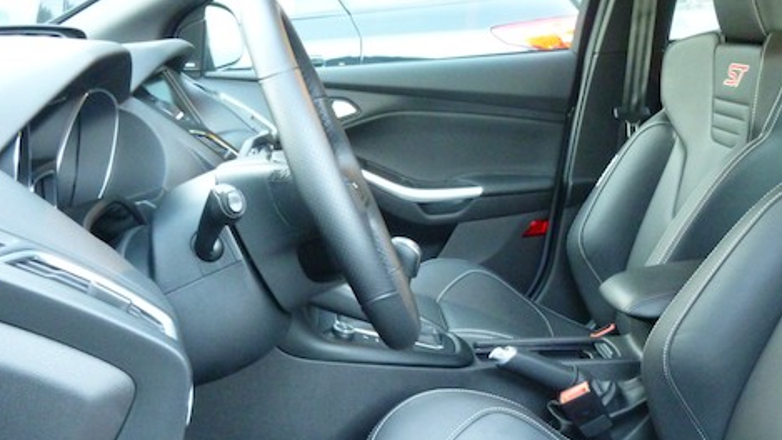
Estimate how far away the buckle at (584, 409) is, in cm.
131.3
